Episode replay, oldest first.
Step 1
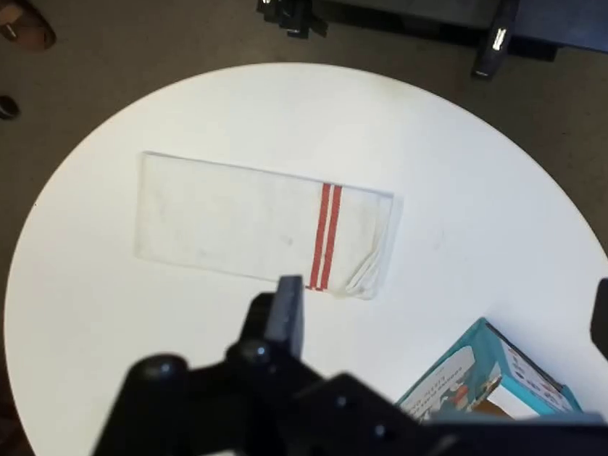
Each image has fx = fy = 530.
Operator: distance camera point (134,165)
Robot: 28.9 inches.
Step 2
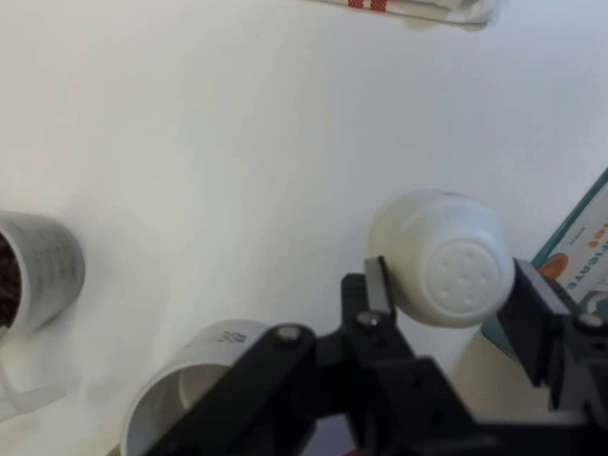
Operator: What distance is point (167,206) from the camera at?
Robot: 13.4 inches.
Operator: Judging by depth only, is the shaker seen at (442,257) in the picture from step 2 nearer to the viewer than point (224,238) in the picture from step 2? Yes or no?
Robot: Yes.
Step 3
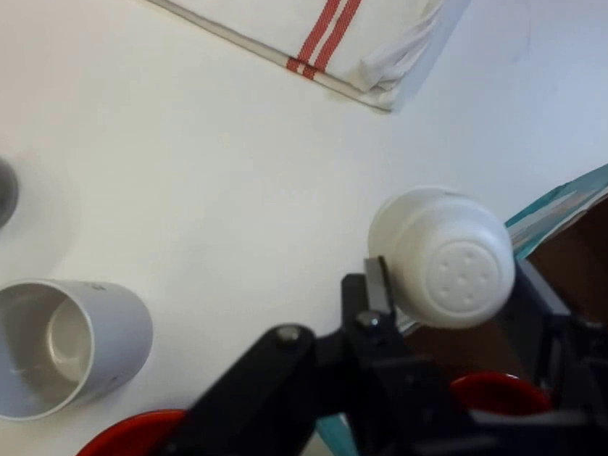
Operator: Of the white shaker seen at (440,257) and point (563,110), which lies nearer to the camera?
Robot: The white shaker seen at (440,257).
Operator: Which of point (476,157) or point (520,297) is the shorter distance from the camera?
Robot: Point (520,297).
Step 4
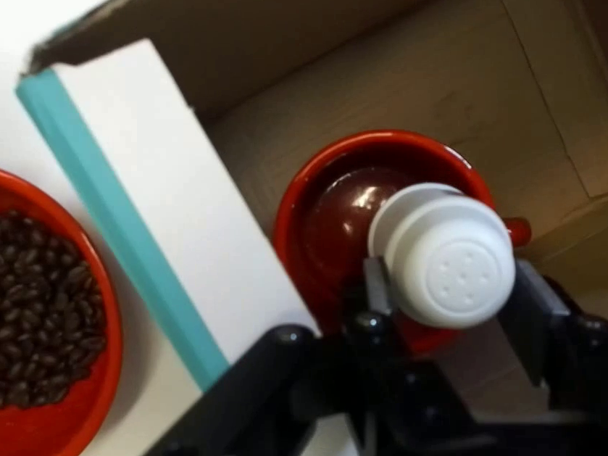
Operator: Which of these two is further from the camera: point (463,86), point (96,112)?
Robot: Point (463,86).
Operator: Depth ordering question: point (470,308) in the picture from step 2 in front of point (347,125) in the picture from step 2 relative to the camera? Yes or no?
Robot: Yes.
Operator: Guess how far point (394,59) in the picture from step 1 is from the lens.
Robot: 52.6 inches.
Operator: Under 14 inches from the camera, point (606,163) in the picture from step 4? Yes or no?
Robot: Yes.
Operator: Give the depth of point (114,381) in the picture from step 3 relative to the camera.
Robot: 14.4 inches.
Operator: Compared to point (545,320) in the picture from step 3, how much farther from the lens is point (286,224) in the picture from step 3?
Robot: 10.8 inches.
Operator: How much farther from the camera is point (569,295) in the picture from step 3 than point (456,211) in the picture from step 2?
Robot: 9.1 inches.
